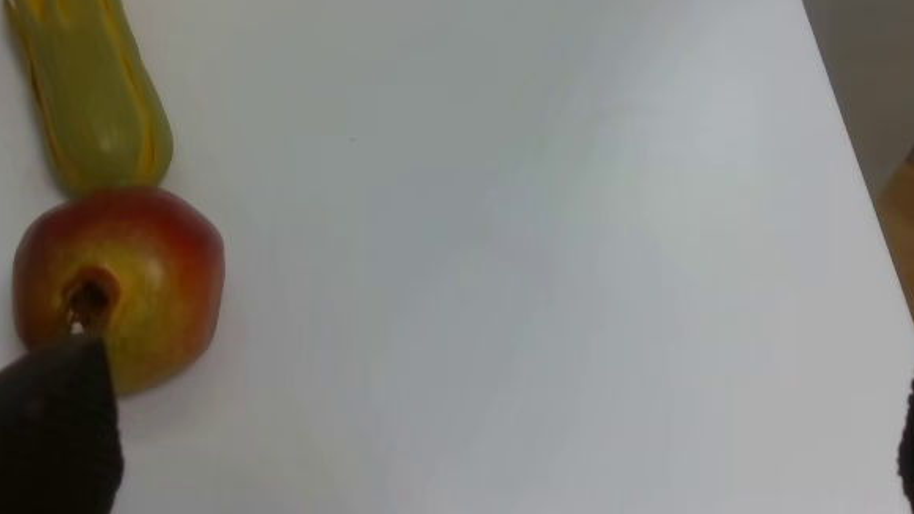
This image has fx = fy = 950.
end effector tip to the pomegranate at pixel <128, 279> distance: 0.251 m
